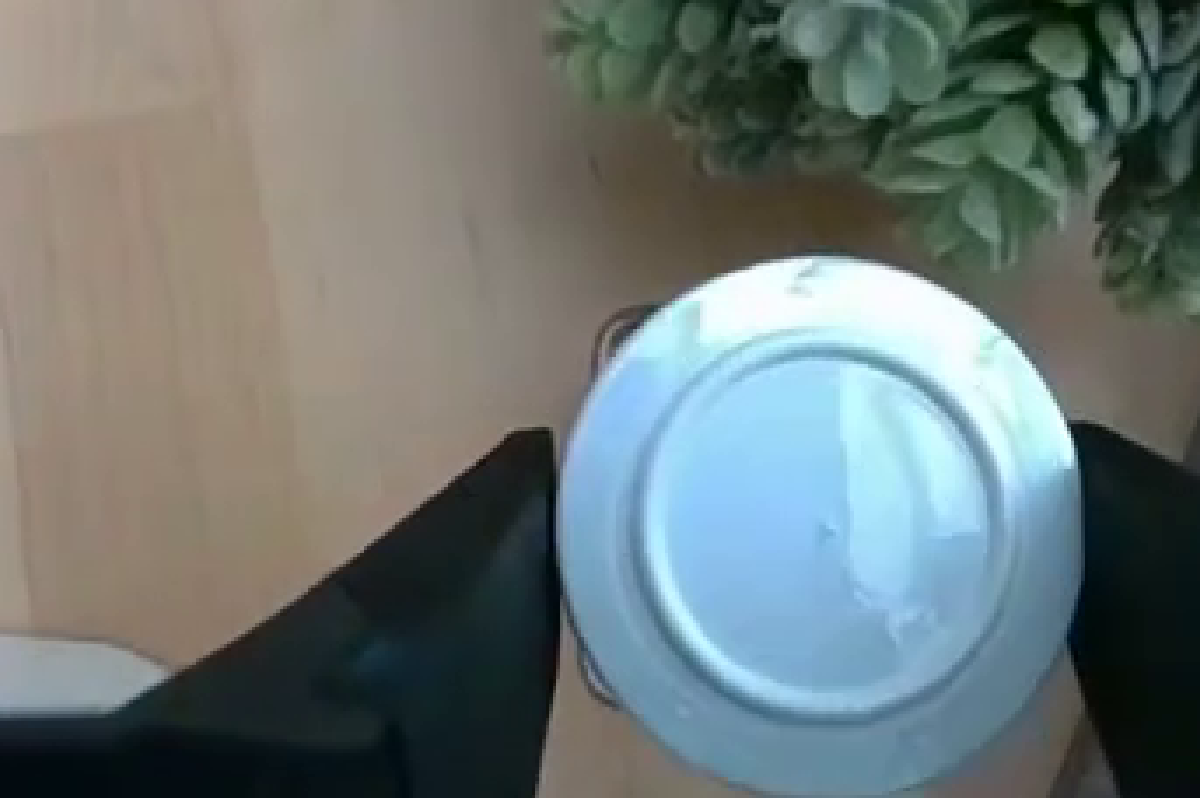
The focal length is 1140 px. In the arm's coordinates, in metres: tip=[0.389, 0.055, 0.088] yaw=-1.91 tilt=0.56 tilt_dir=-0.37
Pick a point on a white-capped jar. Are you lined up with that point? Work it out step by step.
White-capped jar: at (823, 519)
Going straight down, the gripper lands at: (807, 481)
Error right in the picture ≈ 0.000 m
Error up in the picture ≈ -0.004 m
Picture right, in the arm's axes = (cos(yaw), sin(yaw)) = (cos(-1.91), sin(-1.91)) = (-0.333, -0.943)
Picture up, in the arm's axes = (-sin(yaw), cos(yaw)) = (0.943, -0.333)
Move = error right × picture right + error up × picture up = 0.000 × (-0.333, -0.943) + (-0.004) × (0.943, -0.333) = (-0.004, 0.001) m
Target = tip + move = (0.389, 0.055) + (-0.004, 0.001) = (0.385, 0.056) m
Length of the move = √((-0.004)² + 0.001²) = 0.004 m
Lined up (within 0.02 m)? 0.004 < 0.02, so yes
